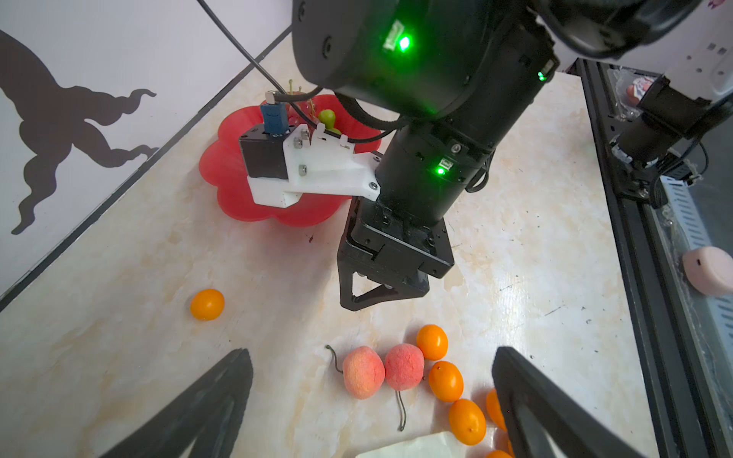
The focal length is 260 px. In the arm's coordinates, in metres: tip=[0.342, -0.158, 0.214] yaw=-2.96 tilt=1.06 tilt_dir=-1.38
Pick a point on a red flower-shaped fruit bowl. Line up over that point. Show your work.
Red flower-shaped fruit bowl: pixel (222, 169)
Spot straight below the gripper: (371, 386)
Gap right in the image ≈ -0.206 m
Gap up in the image ≈ 0.245 m
Image right, in the arm's axes = (cos(yaw), sin(yaw)) = (cos(-2.96), sin(-2.96)) = (-0.984, -0.181)
Image up, in the arm's axes = (-sin(yaw), cos(yaw)) = (0.181, -0.984)
Move = gap right * image right + gap up * image up = -0.206 * (-0.984, -0.181) + 0.245 * (0.181, -0.984) = (0.247, -0.204) m
New position = tip + move = (0.342, -0.158) + (0.247, -0.204) = (0.589, -0.362) m
Length of the move = sqrt(0.247^2 + (-0.204)^2) = 0.320 m
Already lined up (within 0.02 m)? 0.320 >= 0.02, so no
